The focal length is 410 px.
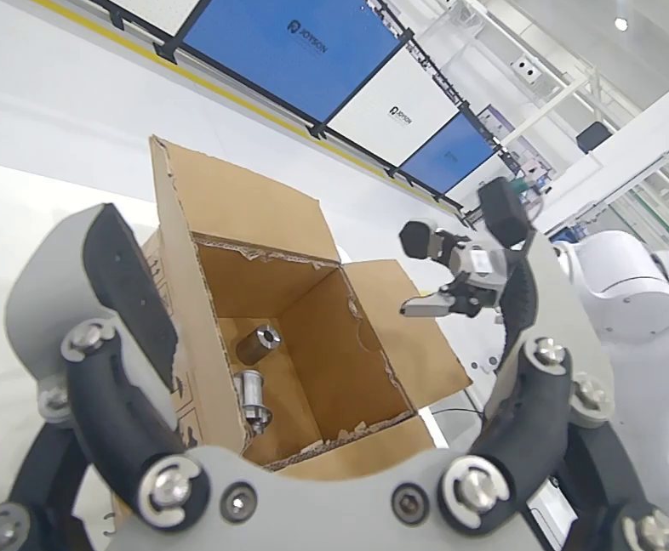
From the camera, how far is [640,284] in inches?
15.50

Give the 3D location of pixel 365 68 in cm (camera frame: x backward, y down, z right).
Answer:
(-299.6, -162.0, 24.9)

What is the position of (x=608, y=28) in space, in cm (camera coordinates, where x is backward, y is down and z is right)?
(-536.9, -355.2, 399.7)

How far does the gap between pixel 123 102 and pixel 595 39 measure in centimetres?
680.8

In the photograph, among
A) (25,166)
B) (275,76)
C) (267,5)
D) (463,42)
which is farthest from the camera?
(463,42)

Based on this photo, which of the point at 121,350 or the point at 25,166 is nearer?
the point at 121,350

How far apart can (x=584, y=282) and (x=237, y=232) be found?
37.8 cm

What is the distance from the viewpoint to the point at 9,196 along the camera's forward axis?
46.1 centimetres

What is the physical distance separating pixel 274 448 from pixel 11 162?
1.28 m

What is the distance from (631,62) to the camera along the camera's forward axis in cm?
544.3

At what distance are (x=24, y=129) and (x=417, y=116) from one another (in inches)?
126.03

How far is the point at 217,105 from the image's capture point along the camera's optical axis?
2.41 meters

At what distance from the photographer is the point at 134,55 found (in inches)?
79.97

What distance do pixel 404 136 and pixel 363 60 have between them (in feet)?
3.57

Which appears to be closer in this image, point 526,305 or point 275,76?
point 526,305

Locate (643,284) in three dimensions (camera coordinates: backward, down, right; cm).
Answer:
(-39.3, 0.9, 29.7)

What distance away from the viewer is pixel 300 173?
274.5 centimetres

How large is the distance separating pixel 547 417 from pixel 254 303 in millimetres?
553

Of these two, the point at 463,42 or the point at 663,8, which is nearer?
the point at 663,8

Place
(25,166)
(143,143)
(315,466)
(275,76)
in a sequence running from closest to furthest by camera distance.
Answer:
(315,466) < (25,166) < (143,143) < (275,76)

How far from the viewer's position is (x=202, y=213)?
1.433 ft

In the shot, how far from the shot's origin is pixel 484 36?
5983 millimetres

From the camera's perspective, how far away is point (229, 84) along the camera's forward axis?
2705mm
